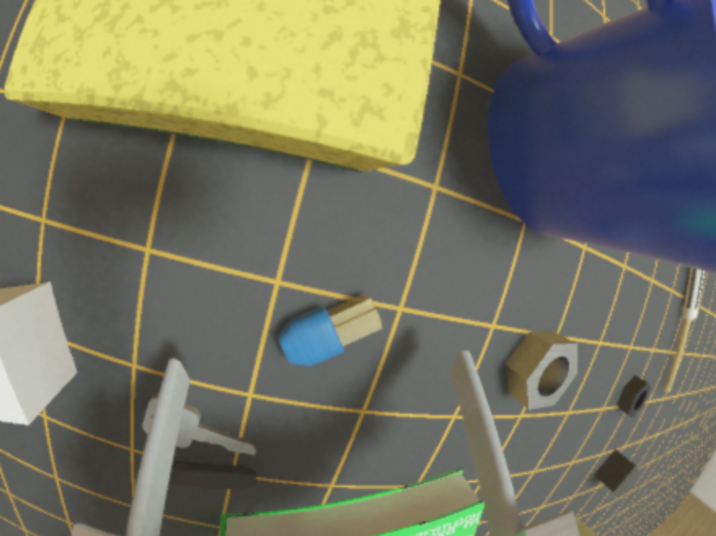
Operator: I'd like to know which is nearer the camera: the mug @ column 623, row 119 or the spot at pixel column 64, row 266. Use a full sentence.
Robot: Looking at the mug @ column 623, row 119 and the spot at pixel column 64, row 266, the camera sits closer to the mug @ column 623, row 119.
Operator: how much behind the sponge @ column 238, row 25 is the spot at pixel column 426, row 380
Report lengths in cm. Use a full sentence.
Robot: Measured from the camera, the spot at pixel column 426, row 380 sits behind the sponge @ column 238, row 25 by 7.9 centimetres.
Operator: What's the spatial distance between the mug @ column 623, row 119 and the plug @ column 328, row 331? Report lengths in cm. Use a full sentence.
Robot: The direct distance between the mug @ column 623, row 119 and the plug @ column 328, row 331 works out to 10.5 centimetres.
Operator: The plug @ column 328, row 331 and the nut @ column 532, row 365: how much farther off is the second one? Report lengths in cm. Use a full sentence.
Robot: From the viewpoint, the nut @ column 532, row 365 is farther than the plug @ column 328, row 331 by approximately 2.5 centimetres.
